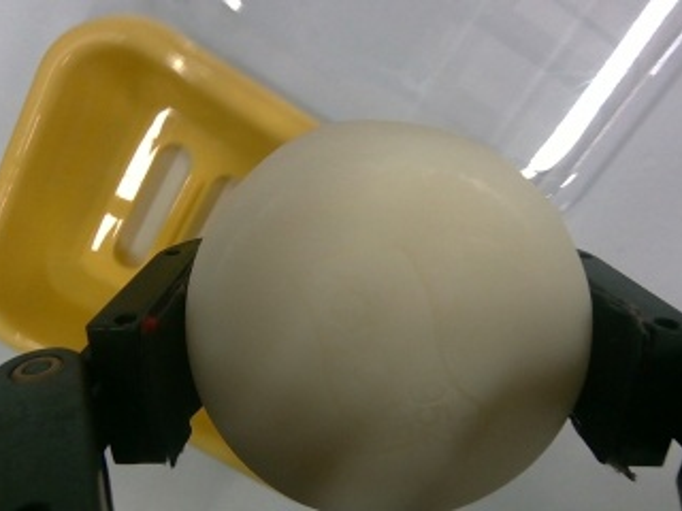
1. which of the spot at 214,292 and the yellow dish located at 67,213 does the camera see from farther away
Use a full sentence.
Between the spot at 214,292 and the yellow dish located at 67,213, the one lying at greater depth is the yellow dish located at 67,213.
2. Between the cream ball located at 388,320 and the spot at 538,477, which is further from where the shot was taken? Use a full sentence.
Comparing the spot at 538,477 with the cream ball located at 388,320, the object at greater depth is the spot at 538,477.
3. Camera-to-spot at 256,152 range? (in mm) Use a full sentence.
Seen from the camera, the spot at 256,152 lies at a depth of 127 mm.
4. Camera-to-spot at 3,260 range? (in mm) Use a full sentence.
Relative to the camera, the spot at 3,260 sits at a depth of 119 mm.
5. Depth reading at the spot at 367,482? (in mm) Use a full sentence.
The spot at 367,482 appears at a camera distance of 63 mm.
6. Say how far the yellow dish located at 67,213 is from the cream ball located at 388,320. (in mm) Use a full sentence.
A straight line from the yellow dish located at 67,213 to the cream ball located at 388,320 would be 116 mm long.
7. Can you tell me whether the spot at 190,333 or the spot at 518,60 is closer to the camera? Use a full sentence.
Comparing the spot at 190,333 and the spot at 518,60, the smaller distance from the camera belongs to the spot at 190,333.
